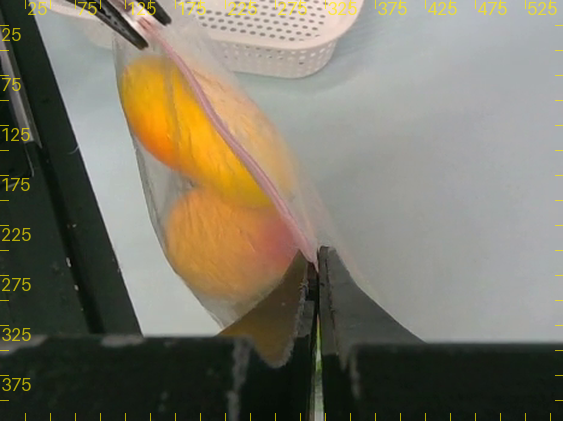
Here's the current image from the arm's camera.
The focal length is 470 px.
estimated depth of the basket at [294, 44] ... 461 mm
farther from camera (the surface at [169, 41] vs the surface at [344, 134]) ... the surface at [344, 134]
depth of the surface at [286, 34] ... 561 mm
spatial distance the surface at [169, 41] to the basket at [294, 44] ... 269 mm
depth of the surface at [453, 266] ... 456 mm
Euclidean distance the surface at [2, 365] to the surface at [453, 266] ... 464 mm
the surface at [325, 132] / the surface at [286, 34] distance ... 141 mm
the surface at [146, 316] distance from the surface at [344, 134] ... 275 mm
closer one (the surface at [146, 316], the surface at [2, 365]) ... the surface at [2, 365]
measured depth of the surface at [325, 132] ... 513 mm
